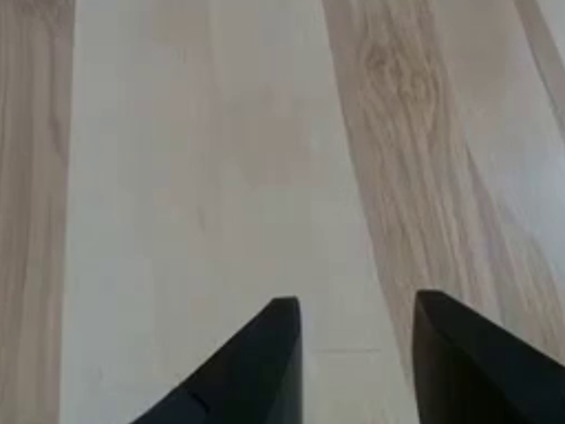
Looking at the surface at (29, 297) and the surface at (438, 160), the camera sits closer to the surface at (29, 297).
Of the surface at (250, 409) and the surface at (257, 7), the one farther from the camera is the surface at (257, 7).
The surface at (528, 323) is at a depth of 0.23 m.
